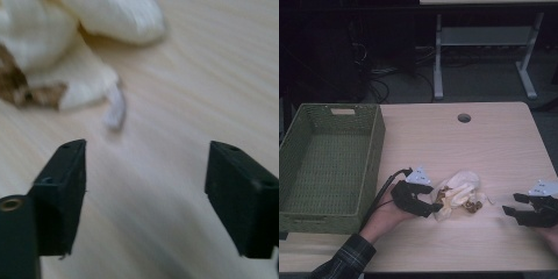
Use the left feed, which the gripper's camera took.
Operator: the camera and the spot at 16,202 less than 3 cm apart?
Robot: No
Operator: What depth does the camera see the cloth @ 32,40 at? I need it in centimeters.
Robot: Looks like 14.6 cm.
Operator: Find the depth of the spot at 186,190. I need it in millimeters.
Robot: Somewhere near 129 mm.
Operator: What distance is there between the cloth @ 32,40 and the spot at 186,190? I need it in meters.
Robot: approx 0.123 m
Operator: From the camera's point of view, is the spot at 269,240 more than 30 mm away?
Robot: Yes
